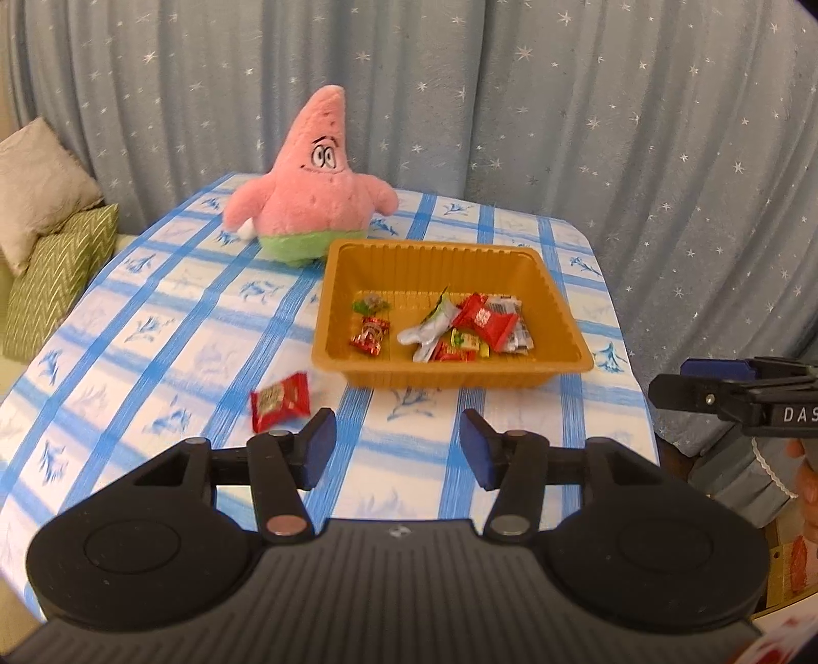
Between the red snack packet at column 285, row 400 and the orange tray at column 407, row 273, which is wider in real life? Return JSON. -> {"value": "orange tray"}
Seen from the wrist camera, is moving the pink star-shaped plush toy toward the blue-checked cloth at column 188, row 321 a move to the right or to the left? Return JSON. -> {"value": "left"}
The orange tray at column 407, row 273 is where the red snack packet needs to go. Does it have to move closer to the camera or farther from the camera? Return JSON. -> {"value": "farther"}
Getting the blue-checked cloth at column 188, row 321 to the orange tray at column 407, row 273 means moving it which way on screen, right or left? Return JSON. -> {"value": "right"}
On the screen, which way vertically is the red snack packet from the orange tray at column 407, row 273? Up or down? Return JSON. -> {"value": "down"}
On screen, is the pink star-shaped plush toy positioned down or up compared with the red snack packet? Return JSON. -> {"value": "up"}
